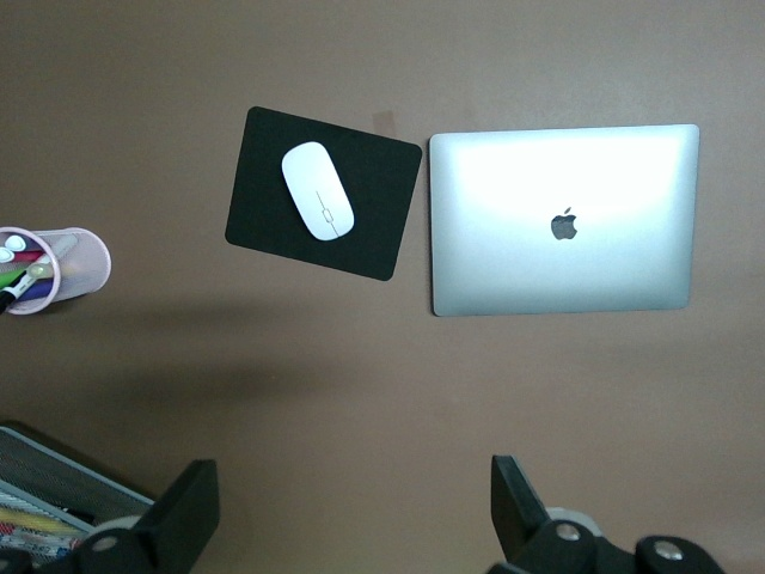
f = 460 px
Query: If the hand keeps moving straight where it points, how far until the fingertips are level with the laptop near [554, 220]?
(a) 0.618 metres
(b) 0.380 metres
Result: b
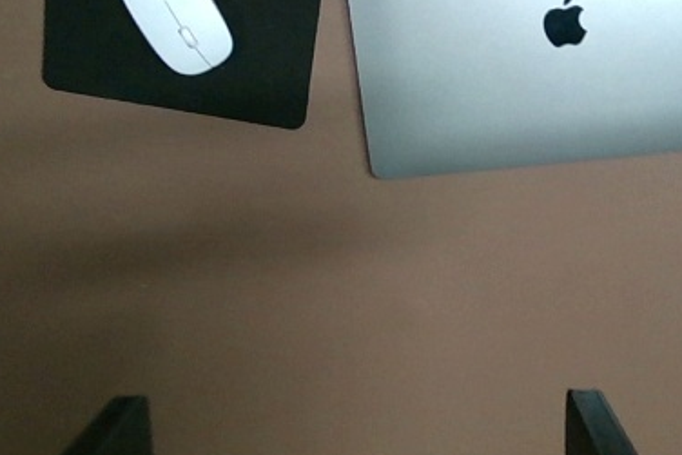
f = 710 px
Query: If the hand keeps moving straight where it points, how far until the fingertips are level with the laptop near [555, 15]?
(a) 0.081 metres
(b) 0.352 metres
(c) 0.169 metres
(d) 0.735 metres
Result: b
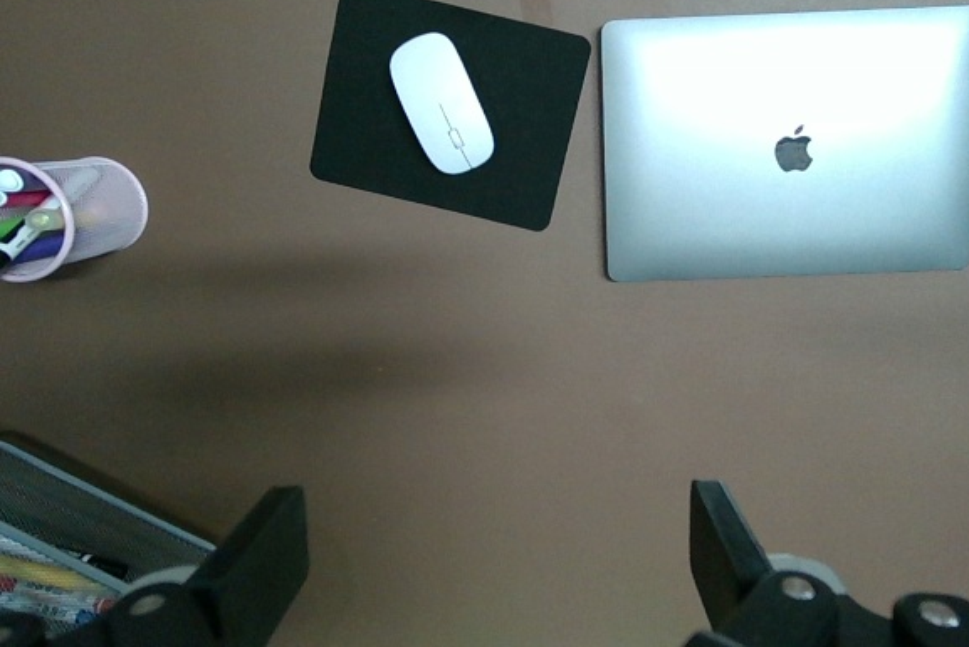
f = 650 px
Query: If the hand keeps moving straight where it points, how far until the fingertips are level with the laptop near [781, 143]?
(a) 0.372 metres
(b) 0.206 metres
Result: a
